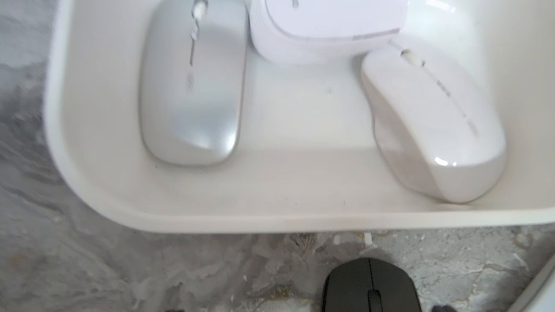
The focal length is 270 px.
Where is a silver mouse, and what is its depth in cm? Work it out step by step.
Location: (193, 64)
Edge pixels: (141, 70), (243, 81)
Span in the image = √((243 − 141)² + (81 − 70)²) = 103 px
True span ≈ 5.8 cm
Distance from the camera = focal length × true span ÷ span in the image = 270 × 5.8 ÷ 103 = 15.2 cm
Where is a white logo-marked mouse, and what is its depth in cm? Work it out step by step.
Location: (439, 133)
Edge pixels: (389, 45), (476, 198)
Span in the image = √((476 − 389)² + (198 − 45)²) = 176 px
True span ≈ 9.9 cm
Distance from the camera = focal length × true span ÷ span in the image = 270 × 9.9 ÷ 176 = 15.2 cm
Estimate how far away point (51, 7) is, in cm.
17.8
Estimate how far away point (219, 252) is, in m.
0.157
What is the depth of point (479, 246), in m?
0.171
